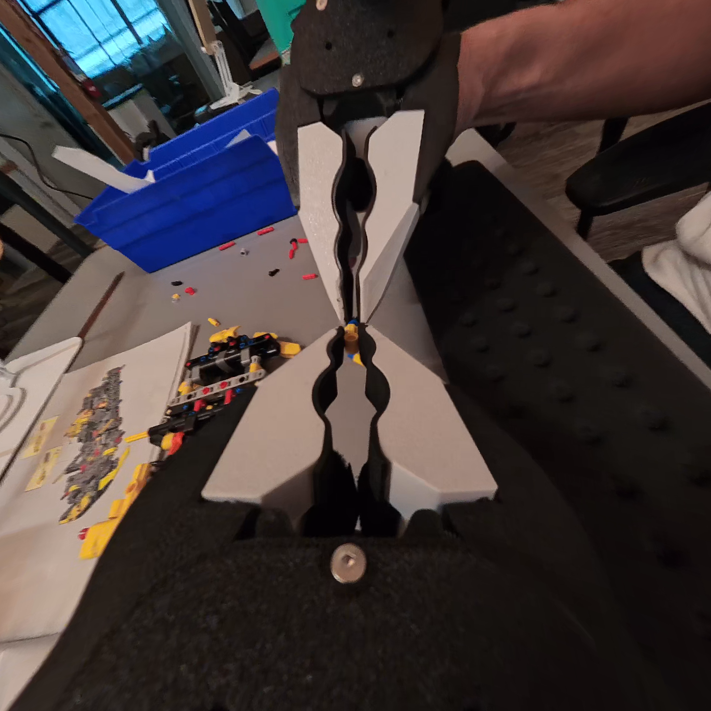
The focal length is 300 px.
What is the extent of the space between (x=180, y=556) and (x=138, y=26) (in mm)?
7540

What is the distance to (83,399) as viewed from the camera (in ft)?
1.07

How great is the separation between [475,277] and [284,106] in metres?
0.15

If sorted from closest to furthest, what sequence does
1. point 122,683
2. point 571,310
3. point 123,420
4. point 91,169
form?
1. point 122,683
2. point 571,310
3. point 123,420
4. point 91,169

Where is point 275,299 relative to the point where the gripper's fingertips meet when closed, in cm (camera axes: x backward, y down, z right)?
(-16.4, -4.5, -8.5)

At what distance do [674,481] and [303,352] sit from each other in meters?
0.15

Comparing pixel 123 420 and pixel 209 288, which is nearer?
pixel 123 420

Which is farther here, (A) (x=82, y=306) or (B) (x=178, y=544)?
(A) (x=82, y=306)

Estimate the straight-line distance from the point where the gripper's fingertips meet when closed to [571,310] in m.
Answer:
0.12

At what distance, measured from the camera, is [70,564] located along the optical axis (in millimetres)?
210

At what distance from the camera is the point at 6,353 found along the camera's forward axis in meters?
1.19

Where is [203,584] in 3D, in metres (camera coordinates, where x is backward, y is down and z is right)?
(-0.047, 0.036, -0.024)

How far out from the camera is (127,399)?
11.81 inches

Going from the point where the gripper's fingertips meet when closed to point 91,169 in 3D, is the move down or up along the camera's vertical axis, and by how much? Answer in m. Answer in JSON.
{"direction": "up", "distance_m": 0.197}

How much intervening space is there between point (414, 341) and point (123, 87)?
266.90 inches

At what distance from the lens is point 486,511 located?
0.201ft

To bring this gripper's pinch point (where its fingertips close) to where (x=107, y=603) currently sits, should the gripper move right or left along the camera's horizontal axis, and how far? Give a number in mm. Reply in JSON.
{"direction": "left", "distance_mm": 40}

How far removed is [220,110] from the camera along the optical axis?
822mm

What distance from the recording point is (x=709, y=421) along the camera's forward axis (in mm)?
119

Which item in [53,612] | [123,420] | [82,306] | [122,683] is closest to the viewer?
[122,683]

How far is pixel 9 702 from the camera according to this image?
157 millimetres

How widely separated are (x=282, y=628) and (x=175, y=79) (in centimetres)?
710.9

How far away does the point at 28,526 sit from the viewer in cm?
24.4

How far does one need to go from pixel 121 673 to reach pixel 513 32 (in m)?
0.32

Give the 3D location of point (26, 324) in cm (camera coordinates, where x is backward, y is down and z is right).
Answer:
(-230.0, -24.1, -254.0)

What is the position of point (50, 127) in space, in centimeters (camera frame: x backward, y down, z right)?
(-402.9, -307.9, -411.4)
